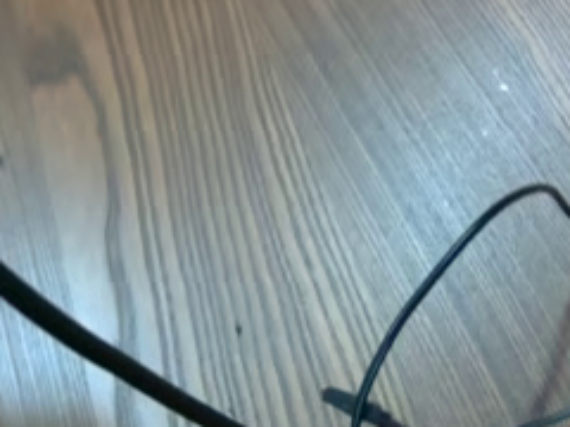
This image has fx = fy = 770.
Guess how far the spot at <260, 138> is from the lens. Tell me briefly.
Close to 0.431 m.
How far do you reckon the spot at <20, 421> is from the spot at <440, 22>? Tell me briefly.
Approximately 0.312 m.
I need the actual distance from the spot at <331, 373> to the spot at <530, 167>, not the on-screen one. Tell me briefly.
Best guess: 0.138 m.
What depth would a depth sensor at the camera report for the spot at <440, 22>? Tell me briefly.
Somewhere near 0.432 m.
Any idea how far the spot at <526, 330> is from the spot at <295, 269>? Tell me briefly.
They're about 0.113 m apart.
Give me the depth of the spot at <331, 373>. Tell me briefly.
It's about 0.359 m away.
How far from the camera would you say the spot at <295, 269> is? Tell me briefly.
It's about 0.388 m away.
